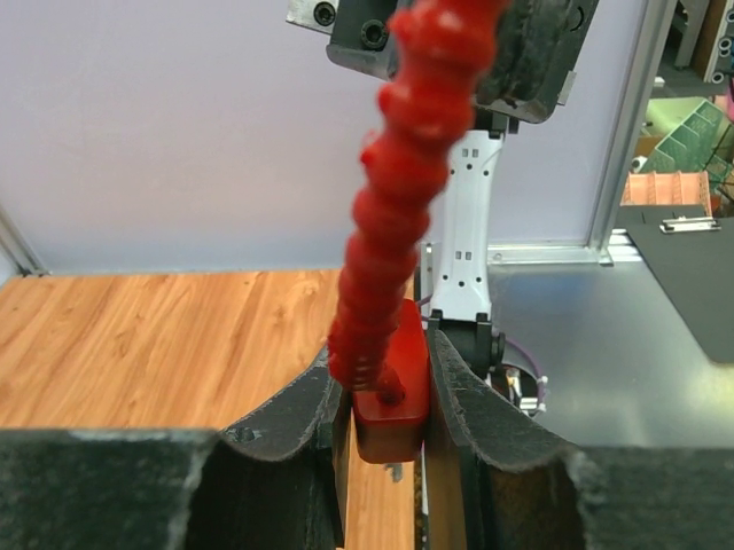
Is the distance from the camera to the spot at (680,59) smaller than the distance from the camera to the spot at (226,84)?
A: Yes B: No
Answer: B
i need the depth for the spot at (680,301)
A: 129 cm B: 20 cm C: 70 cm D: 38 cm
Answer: C
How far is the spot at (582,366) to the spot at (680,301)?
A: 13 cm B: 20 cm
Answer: B
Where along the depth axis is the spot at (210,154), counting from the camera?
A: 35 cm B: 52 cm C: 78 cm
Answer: C
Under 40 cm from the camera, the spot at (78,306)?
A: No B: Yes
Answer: A
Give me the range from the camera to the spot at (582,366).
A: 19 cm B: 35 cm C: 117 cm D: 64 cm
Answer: D
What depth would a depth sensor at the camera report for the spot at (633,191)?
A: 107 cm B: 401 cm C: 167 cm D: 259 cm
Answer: C
